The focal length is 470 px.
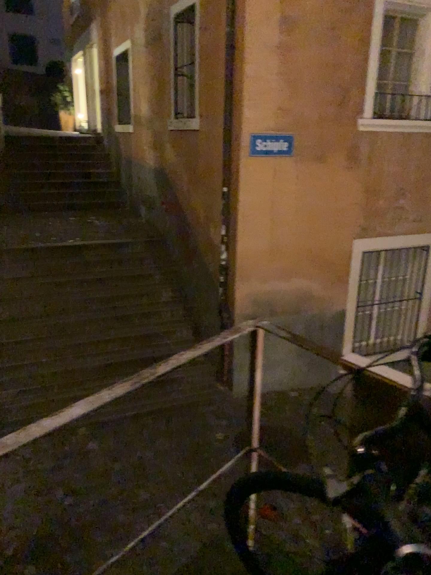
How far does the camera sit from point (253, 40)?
4496 mm

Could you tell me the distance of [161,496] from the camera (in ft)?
13.0

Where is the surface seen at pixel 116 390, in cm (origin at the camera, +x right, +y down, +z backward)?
(-22, 24, -105)

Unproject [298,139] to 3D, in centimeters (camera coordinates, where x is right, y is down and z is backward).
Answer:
(87, -147, -491)

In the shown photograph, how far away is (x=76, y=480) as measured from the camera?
13.3 feet

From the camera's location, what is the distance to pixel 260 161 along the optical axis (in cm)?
486

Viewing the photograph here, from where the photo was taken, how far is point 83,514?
370 cm

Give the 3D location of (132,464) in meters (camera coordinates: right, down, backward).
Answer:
(-0.75, 1.67, -4.30)

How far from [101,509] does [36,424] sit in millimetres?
3310

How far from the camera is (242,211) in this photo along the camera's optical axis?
197 inches

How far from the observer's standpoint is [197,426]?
4969 mm

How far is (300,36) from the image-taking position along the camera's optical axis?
459 centimetres

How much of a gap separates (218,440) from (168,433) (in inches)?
20.2

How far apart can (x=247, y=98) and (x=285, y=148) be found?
24.9 inches

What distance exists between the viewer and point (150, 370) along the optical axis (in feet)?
3.78
